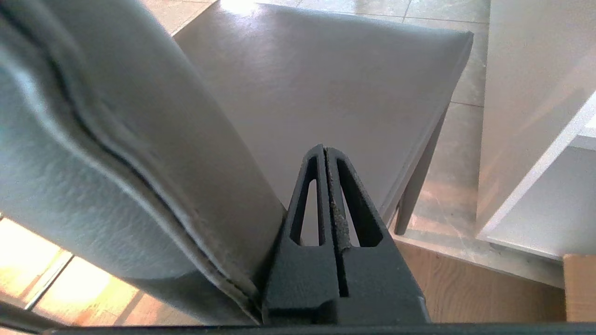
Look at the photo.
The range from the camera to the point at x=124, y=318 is 74.2 centimeters.
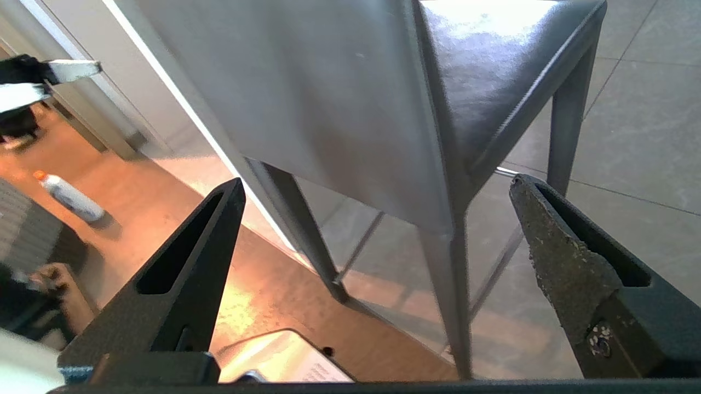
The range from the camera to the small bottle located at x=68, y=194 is 140.3 centimeters.
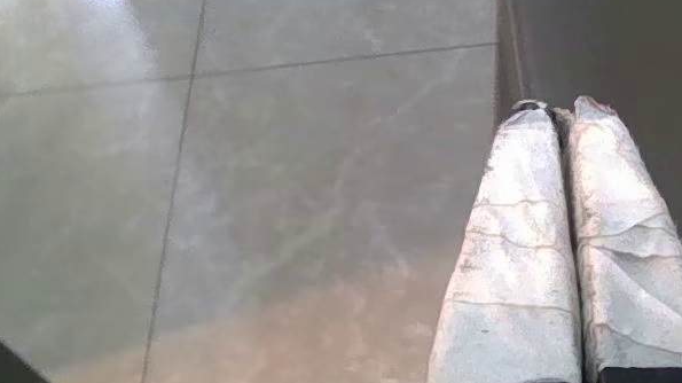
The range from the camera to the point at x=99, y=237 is 101.3 centimeters.
